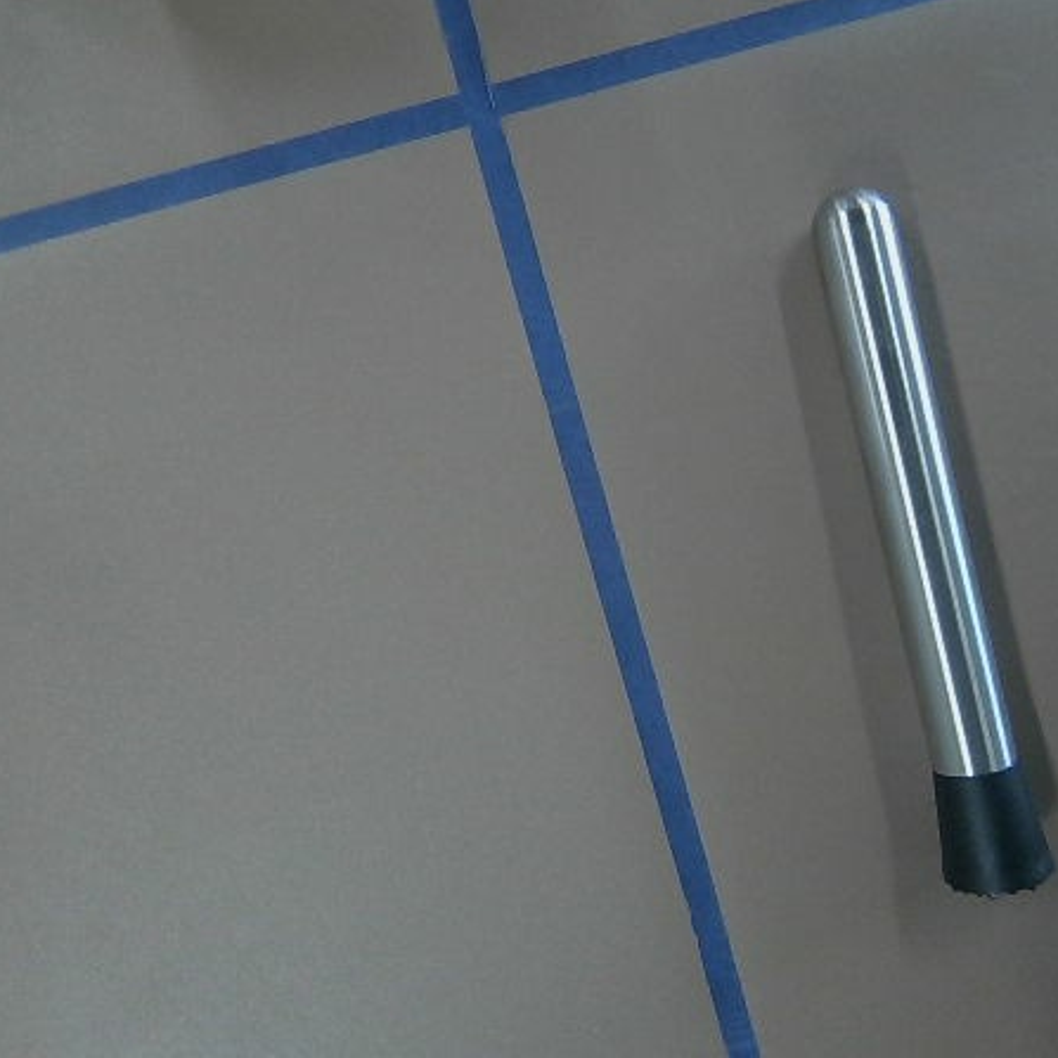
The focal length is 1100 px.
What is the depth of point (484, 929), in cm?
34.2
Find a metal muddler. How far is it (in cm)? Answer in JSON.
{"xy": [997, 850], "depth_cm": 32.6}
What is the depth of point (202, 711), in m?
0.336
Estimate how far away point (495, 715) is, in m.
0.339
